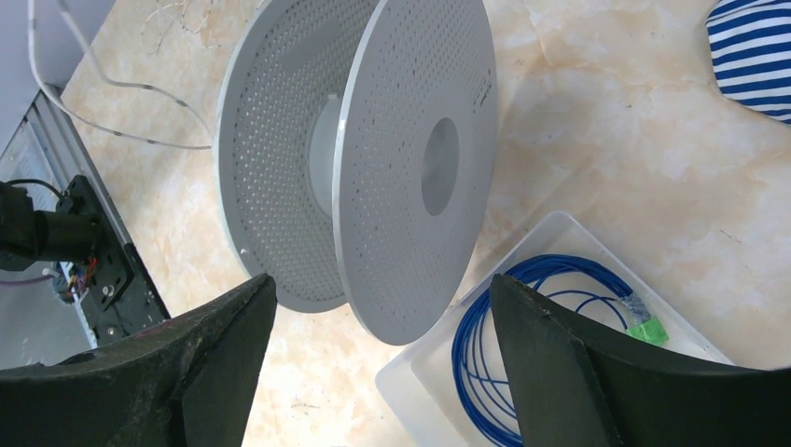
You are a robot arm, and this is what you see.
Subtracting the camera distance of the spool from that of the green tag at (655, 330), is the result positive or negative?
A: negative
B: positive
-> B
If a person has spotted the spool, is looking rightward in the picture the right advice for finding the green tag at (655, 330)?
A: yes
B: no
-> A
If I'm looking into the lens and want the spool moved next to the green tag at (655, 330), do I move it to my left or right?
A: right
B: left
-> B
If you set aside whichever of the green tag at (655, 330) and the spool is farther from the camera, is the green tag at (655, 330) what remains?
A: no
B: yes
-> A
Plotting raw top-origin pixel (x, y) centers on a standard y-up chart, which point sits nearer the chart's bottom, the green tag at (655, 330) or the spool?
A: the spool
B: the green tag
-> A
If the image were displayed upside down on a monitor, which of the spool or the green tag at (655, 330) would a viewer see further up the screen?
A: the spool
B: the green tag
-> B
